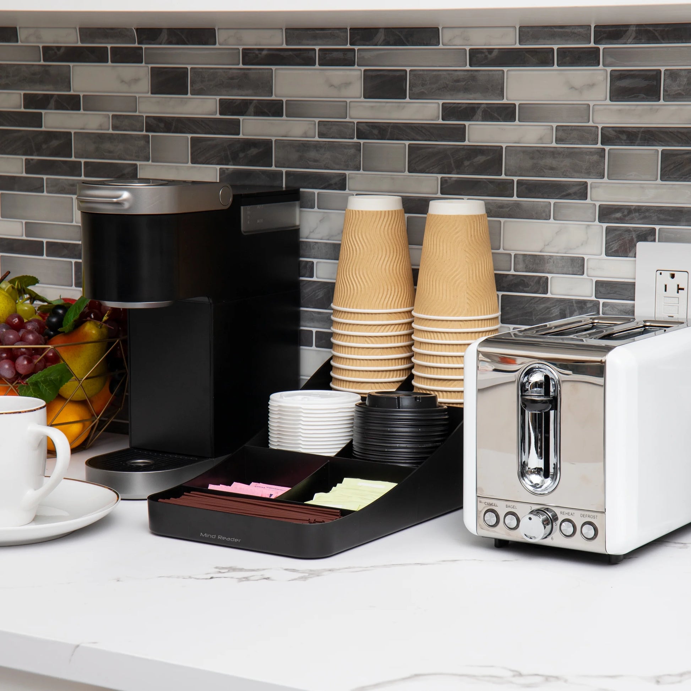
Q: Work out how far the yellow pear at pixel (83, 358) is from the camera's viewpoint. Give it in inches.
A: 63.6 in.
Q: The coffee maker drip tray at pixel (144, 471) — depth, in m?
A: 1.481 m.
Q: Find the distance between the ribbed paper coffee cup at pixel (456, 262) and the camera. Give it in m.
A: 1.509 m.
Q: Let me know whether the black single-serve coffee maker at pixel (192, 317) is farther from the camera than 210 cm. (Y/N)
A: N.
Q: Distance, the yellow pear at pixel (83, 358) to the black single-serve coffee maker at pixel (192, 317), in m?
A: 0.170 m.
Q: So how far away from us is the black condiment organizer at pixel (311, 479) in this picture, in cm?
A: 141.4 cm.
